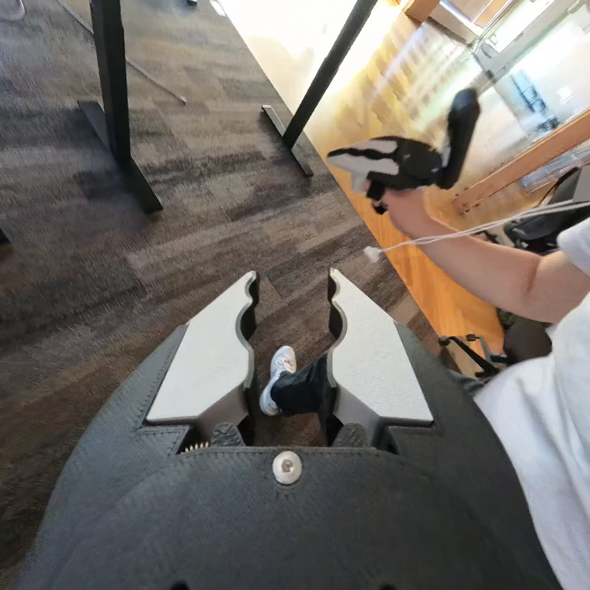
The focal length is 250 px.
distance from the carpet near (191, 198) to pixel (90, 298)? Tell me briefly. Answer: 62.1 cm
From the camera's point of view, is pixel (16, 532) or pixel (421, 172) farther away? Tell me briefly. Answer: I'd go with pixel (16, 532).
What distance is the carpet near (191, 198) from the camera at? Tell me briefly. Answer: 119.4 cm or so.
distance from camera to pixel (48, 489)? Tell me briefly. Answer: Close to 67.4 cm.
